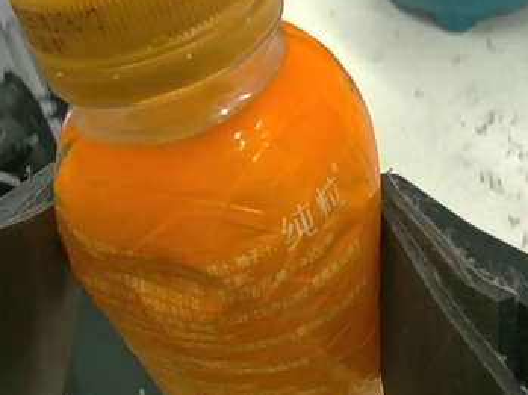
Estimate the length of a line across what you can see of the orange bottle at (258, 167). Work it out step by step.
Physical size ≈ 5.4 cm
Edge pixels: (57, 211), (373, 142)
Apparent size = √((373 - 57)² + (211 - 142)²) = 323 px
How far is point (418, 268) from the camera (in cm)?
10.3
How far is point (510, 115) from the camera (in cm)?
49.8
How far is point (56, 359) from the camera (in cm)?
12.1
